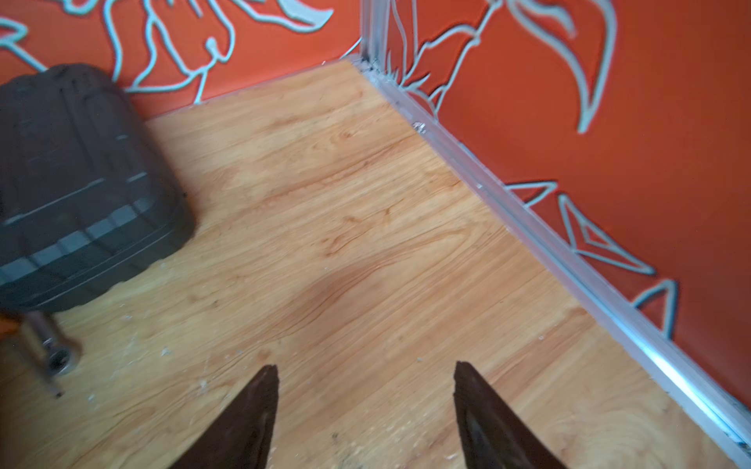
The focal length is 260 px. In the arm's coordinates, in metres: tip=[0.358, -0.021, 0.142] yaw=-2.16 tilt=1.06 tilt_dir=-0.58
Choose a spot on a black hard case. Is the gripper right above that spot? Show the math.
Black hard case: pixel (81, 183)
Spot straight below the gripper: (372, 399)
Gap right in the picture: about -0.233 m
Gap up in the picture: about 0.132 m
Picture right, in the arm's axes = (cos(yaw), sin(yaw)) = (cos(-2.16), sin(-2.16)) = (-0.556, -0.831)
Picture up, in the arm's axes = (-sin(yaw), cos(yaw)) = (0.831, -0.556)
Move = gap right * picture right + gap up * picture up = -0.233 * (-0.556, -0.831) + 0.132 * (0.831, -0.556) = (0.239, 0.120) m
Target = tip + move = (0.358, -0.021) + (0.239, 0.120) = (0.597, 0.099) m
Distance to move = sqrt(0.239^2 + 0.120^2) = 0.267 m
Lined up (within 0.02 m)? 0.267 >= 0.02, so no
